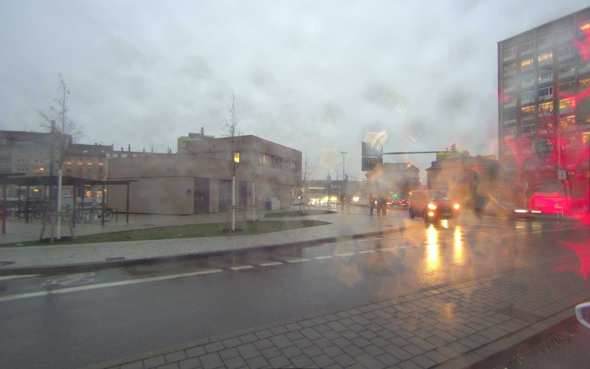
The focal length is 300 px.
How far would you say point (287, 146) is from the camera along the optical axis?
3928 cm

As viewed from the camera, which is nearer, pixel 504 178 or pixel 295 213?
pixel 295 213

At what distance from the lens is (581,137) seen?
33.7 ft

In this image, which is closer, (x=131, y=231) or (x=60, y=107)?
(x=60, y=107)

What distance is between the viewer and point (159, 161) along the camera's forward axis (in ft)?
78.5

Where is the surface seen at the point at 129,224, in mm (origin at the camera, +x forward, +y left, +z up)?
(16640, 9250, -1967)

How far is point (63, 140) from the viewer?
1118 centimetres

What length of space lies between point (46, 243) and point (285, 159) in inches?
1198

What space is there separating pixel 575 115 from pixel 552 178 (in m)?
17.8

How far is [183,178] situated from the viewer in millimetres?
23018

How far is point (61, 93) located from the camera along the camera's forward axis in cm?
1120

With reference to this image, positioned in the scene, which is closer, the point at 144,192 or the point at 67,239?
the point at 67,239

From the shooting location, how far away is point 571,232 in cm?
2338

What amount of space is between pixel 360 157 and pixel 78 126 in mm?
20112

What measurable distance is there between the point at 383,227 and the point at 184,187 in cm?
1583

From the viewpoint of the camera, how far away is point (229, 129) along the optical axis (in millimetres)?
13268

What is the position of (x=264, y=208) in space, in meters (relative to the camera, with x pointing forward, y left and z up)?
(31.03, 3.35, -2.14)

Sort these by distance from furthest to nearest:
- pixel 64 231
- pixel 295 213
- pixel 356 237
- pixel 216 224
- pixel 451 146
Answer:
1. pixel 451 146
2. pixel 295 213
3. pixel 216 224
4. pixel 64 231
5. pixel 356 237

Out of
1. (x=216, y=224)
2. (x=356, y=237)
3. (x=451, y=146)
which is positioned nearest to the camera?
(x=356, y=237)

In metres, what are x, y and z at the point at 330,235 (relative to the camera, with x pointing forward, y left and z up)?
(10.41, -1.14, -1.60)

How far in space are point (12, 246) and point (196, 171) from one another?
15120 mm

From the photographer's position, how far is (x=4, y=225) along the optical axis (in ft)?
48.6

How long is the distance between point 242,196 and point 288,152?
1095cm
